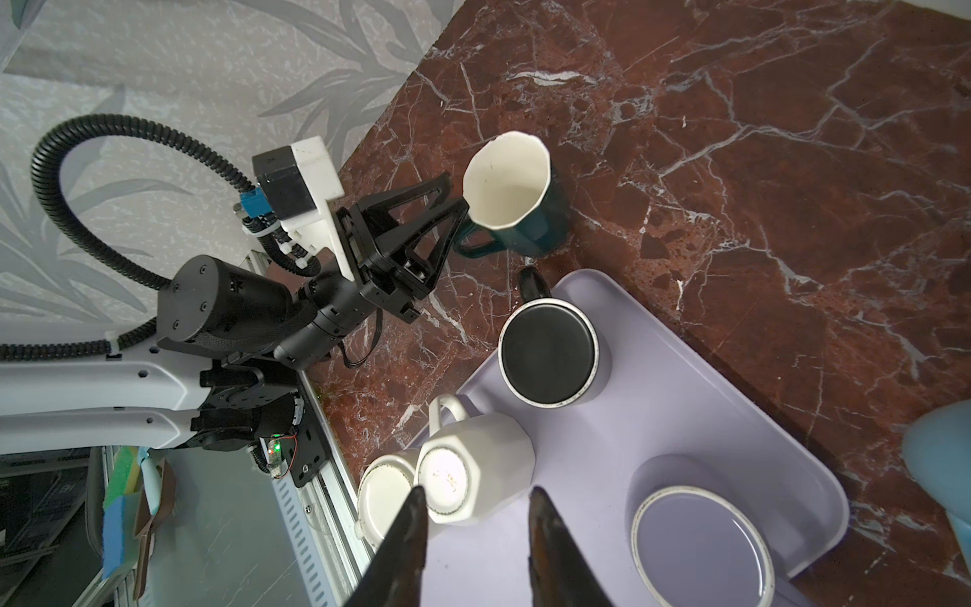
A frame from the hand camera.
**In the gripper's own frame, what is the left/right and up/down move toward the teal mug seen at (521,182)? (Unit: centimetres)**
right: 4.1 centimetres; up: 4.2 centimetres

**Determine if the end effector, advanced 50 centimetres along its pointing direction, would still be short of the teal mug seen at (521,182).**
no

